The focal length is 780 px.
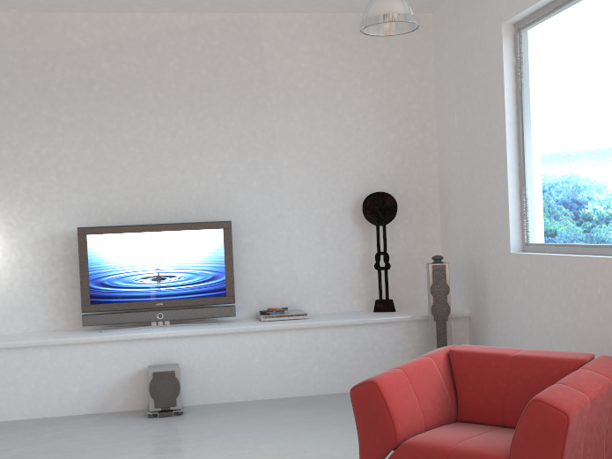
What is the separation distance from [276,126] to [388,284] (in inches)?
73.4

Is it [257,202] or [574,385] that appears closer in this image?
[574,385]

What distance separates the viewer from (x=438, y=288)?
6695 millimetres

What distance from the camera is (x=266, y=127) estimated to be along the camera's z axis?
7.37 meters

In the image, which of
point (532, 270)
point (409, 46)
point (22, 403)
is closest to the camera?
point (532, 270)

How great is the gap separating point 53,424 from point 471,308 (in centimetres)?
371

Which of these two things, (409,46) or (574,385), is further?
(409,46)

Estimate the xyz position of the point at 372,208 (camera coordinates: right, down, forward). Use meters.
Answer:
(0.62, -0.20, 7.36)

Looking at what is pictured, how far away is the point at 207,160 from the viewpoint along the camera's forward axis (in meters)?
7.26

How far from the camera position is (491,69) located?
6440 mm

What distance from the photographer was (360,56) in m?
7.56

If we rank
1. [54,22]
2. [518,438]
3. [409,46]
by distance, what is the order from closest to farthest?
[518,438] < [54,22] < [409,46]

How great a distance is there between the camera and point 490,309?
665 centimetres

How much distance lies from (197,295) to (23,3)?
115 inches

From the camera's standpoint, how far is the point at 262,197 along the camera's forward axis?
736 cm

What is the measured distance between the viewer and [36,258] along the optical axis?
695 centimetres

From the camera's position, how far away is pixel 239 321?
280 inches

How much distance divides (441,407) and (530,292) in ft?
6.57

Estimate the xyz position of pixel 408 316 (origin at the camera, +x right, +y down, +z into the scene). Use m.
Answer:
(0.91, 0.78, 6.95)

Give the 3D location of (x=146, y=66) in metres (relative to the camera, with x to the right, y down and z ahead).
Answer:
(-1.46, -1.49, 7.16)

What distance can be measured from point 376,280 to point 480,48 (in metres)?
2.35

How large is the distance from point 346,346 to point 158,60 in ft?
10.2
